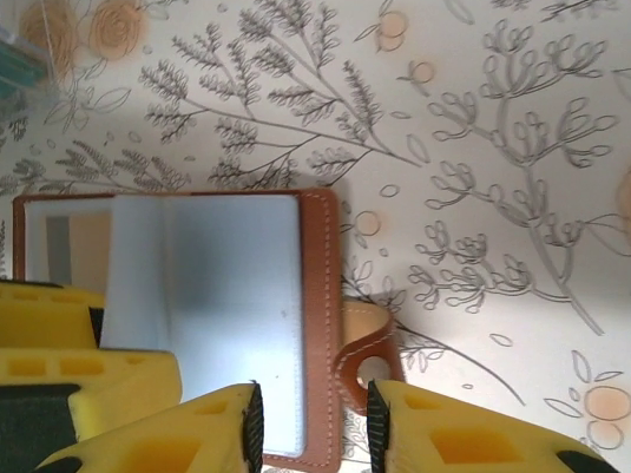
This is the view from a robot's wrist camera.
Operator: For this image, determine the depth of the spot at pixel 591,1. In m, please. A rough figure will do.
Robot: 0.14
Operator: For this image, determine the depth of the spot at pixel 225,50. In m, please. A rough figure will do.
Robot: 0.18
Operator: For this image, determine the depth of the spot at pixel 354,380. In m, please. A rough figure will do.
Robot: 0.14
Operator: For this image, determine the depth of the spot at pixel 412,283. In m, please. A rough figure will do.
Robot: 0.16
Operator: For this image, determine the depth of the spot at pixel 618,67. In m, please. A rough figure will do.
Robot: 0.14
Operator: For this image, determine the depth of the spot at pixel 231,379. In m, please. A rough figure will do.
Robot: 0.17
